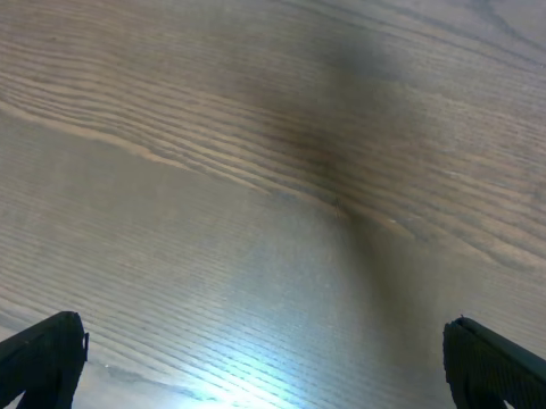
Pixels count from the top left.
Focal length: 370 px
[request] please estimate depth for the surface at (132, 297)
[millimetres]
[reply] 336
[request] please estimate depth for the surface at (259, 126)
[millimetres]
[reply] 362
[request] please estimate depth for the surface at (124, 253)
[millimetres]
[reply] 343
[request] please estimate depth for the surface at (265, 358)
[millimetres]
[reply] 322
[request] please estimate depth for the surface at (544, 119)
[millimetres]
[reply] 353
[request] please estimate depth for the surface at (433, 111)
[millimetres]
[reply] 358
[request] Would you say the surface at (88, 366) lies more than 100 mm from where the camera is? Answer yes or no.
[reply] Yes
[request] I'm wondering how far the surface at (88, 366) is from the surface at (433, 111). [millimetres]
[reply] 400
